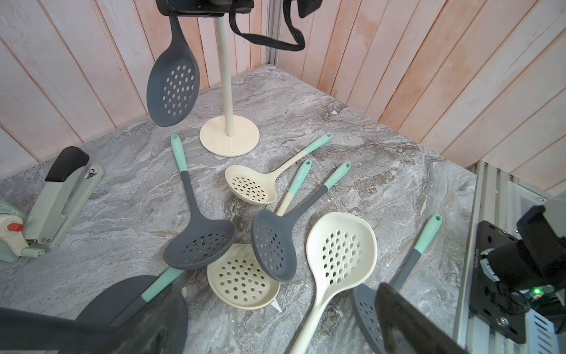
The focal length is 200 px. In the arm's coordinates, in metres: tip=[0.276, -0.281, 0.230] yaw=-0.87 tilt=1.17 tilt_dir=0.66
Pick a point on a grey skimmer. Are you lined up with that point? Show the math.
Grey skimmer: at (173, 88)
Going straight down, the gripper lands at: (262, 334)
Gap right in the picture ≈ -0.135 m
Gap up in the picture ≈ 0.233 m
Picture right, in the arm's axes = (cos(yaw), sin(yaw)) = (cos(-0.87), sin(-0.87)) = (0.645, -0.764)
Picture up, in the arm's axes = (-sin(yaw), cos(yaw)) = (0.764, 0.645)
Move = gap right × picture right + gap up × picture up = -0.135 × (0.645, -0.764) + 0.233 × (0.764, 0.645) = (0.091, 0.253) m
New position = tip + move = (0.276, -0.281) + (0.091, 0.253) = (0.367, -0.028) m
Length of the move = √(0.091² + 0.253²) = 0.269 m
Lined up (within 0.02 m)? 0.269 ≥ 0.02, so no
